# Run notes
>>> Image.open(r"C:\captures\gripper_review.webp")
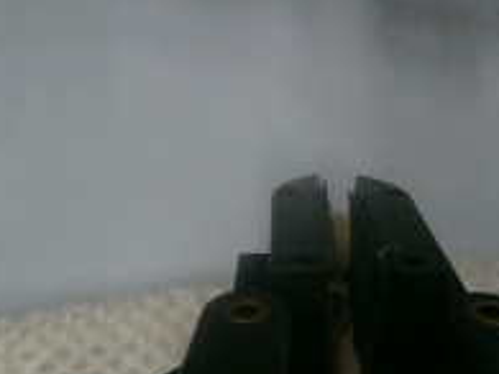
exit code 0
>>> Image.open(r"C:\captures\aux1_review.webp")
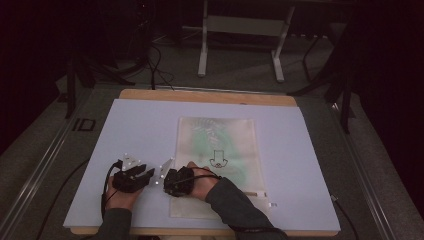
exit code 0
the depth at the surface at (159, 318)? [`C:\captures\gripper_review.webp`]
Estimated at 0.123 m.

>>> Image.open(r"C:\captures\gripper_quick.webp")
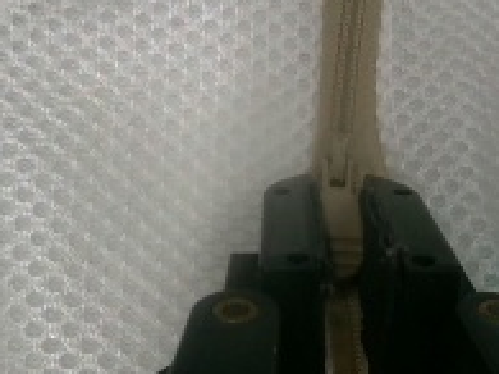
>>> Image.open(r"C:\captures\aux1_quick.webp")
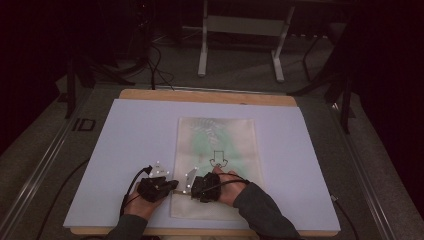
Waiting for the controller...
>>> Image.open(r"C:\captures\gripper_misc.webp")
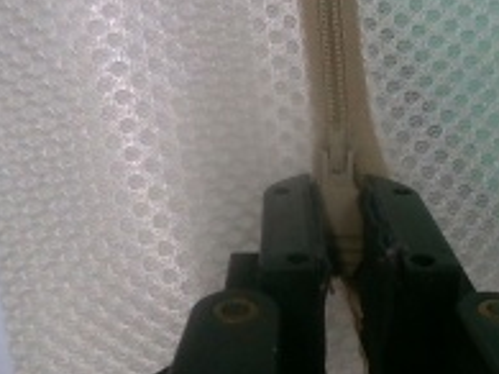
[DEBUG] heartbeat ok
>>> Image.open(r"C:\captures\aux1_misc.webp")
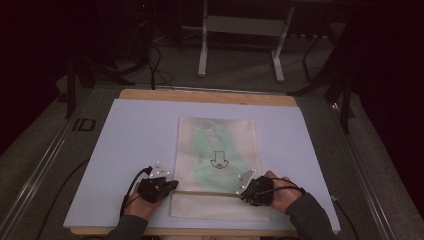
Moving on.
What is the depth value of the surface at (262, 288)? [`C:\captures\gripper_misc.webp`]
Roughly 0.075 m from the viewpoint.

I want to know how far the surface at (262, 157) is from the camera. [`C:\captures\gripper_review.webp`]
That's 0.134 m.

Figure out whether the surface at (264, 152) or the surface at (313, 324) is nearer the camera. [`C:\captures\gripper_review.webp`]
I'd say the surface at (313, 324).

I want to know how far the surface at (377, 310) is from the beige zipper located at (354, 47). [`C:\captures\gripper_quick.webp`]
I get 0.053 m.

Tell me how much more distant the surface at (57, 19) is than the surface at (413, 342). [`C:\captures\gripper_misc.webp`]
0.055 m, approximately.

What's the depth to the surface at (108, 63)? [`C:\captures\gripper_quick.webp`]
About 0.116 m from the camera.

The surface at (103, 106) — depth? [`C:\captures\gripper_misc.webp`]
The depth is 0.129 m.

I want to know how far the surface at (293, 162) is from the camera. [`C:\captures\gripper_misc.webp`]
Around 0.120 m.

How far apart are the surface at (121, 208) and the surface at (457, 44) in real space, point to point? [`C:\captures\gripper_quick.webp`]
roughly 0.079 m

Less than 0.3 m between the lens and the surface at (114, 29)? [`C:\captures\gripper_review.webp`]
Yes.

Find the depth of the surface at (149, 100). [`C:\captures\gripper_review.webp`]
The depth is 0.138 m.

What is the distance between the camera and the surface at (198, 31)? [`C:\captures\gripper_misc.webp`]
The depth is 0.130 m.

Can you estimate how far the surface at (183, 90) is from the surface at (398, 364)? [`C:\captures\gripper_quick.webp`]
It comes to 0.070 m.

